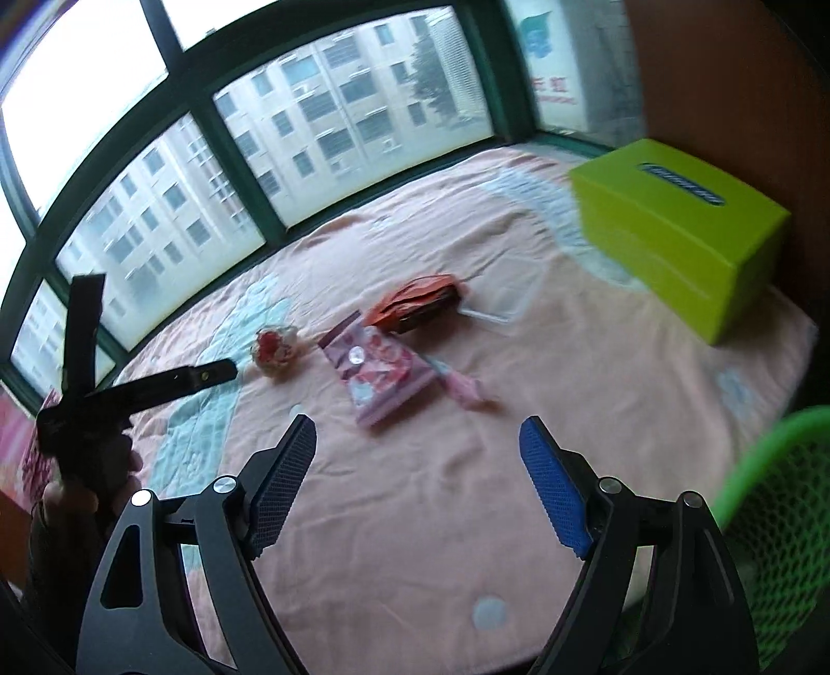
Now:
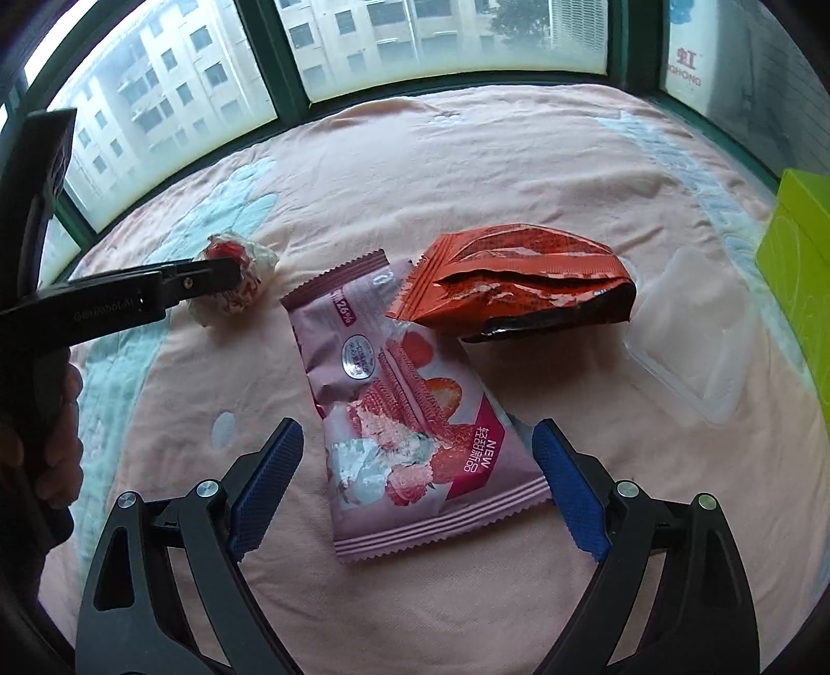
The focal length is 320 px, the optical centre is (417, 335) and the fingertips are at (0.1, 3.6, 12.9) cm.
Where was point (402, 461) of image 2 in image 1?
[378, 381]
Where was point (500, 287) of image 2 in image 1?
[401, 306]
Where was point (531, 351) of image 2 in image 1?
[430, 330]
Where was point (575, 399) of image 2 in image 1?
[452, 343]
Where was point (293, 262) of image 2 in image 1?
[313, 329]
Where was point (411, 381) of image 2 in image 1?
[377, 353]
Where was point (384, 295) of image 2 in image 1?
[362, 326]
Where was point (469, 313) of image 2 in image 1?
[390, 320]
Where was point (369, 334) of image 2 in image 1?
[359, 343]
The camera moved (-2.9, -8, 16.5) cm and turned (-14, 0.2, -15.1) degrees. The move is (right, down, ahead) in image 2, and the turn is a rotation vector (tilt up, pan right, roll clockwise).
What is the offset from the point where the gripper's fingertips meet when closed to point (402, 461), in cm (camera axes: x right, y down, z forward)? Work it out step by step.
Match in image 1: (378, 381)
Lens distortion: small
Without the rotation = (378, 381) rotated by (14, -0.2, 15.1) degrees = (377, 291)
Disparity in y = 291 − 461 = -170 px
Pixels from centre = 291 − 335 = -44 px
Depth = (focal length × move down − pixels from centre × move ahead) ÷ disparity = (320 × (-8) − (-44) × 16.5) ÷ (-170) = (-2560 − (-726)) ÷ (-170) = -1834 ÷ (-170) = 10.8 cm
Right of the camera ≈ -0.5 cm
Down from the camera ≈ 4.5 cm
From the fingertips = (right, down, depth) − fingertips = (-0.5, 4.5, 10.8) − (0.1, 3.6, 12.9) = (-0.6, 0.9, -2.1) cm
Would the fingertips close on that exact spot? yes
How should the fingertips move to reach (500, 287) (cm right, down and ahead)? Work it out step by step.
Match in image 1: (401, 306)
Lens distortion: small
Without the rotation = (401, 306) rotated by (14, -0.2, 15.1) degrees = (418, 221)
Disparity in x = 418 − 500 = -82 px
Pixels from centre = 418 − 417 = 1 px
Depth = (focal length × move right − pixels from centre × move ahead) ÷ disparity = (320 × (-2.9) − 1 × 16.5) ÷ (-82) = (-928 − 16.5) ÷ (-82) = -944.5 ÷ (-82) = 11.5 cm
Right of the camera = (x − centre x) × depth ÷ focal length = (500 − 417) × 11.5 ÷ 320 = 3.0 cm
Down from the camera = (y − centre y) × depth ÷ focal length = (287 − 335) × 11.5 ÷ 320 = -1.7 cm
From the fingertips = (right, down, depth) − fingertips = (3.0, -1.7, 11.5) − (0.1, 3.6, 12.9) = (2.9, -5.3, -1.4) cm
Would the fingertips close on that exact spot? no
